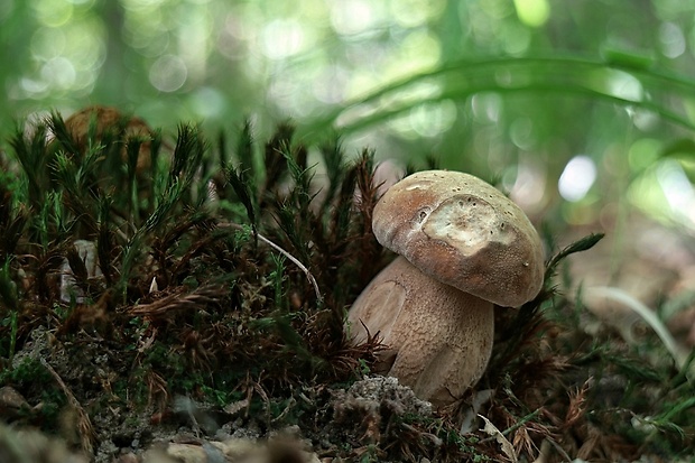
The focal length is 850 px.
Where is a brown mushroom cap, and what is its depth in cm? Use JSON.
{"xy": [462, 235], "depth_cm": 33.1}
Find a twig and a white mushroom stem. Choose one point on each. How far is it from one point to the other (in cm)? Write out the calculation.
Twig: pixel (284, 253), depth ~ 33.9 cm
White mushroom stem: pixel (425, 331), depth ~ 35.2 cm
Offset across the image ~ 6.6 cm
Depth offset = 35.2 - 33.9 = 1.3 cm
Distance = sqrt(offset across the image**2 + depth offset**2) = sqrt(6.6**2 + 1.3**2) = 6.7 cm
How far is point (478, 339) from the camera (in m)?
0.356
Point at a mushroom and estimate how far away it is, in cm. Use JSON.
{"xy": [444, 280], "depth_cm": 33.1}
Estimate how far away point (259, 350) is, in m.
0.316
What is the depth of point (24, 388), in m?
0.293
